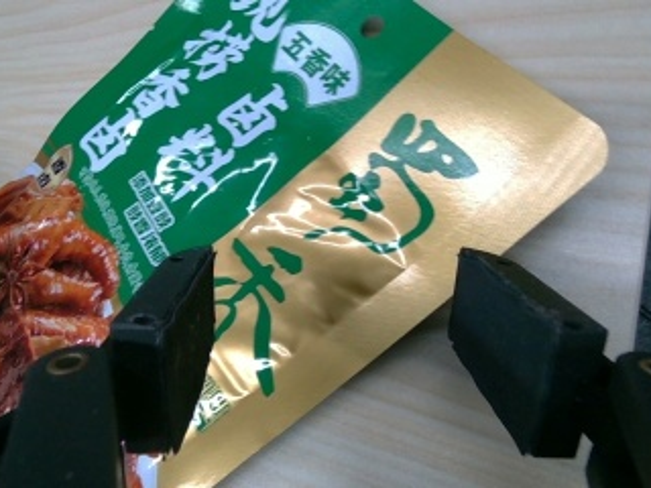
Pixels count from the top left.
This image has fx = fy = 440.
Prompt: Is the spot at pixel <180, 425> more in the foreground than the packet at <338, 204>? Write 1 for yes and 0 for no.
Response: 1

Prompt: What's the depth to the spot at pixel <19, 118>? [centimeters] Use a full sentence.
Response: Looking through the camera, the spot at pixel <19, 118> is about 19.9 centimeters away.

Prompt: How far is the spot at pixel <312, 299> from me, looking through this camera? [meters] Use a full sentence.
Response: The camera sees the spot at pixel <312, 299> at a depth of 0.131 meters.

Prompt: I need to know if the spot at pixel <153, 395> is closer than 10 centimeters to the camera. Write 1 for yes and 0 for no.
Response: 1

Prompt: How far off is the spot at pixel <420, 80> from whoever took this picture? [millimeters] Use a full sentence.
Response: The range from the camera to the spot at pixel <420, 80> is 140 millimeters.

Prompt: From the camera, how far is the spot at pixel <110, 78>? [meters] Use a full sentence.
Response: In this image, the depth of the spot at pixel <110, 78> is roughly 0.179 meters.

